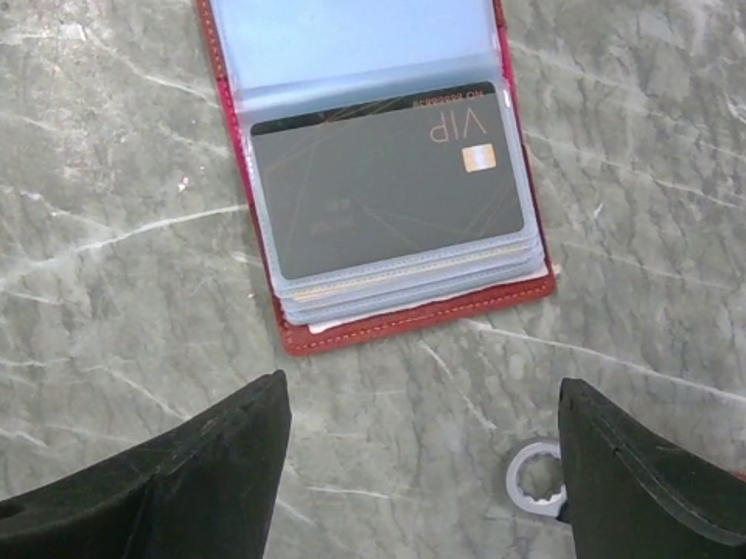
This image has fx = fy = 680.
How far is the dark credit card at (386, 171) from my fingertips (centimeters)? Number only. 11
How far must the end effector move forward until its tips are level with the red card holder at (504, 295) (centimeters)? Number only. 9
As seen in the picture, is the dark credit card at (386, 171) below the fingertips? no
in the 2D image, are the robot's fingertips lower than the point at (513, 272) yes
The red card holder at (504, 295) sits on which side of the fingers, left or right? right
